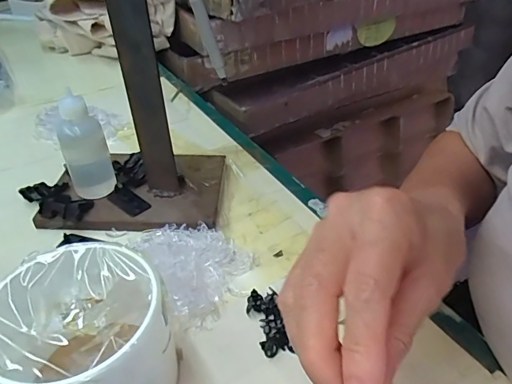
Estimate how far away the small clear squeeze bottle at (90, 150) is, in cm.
35.6
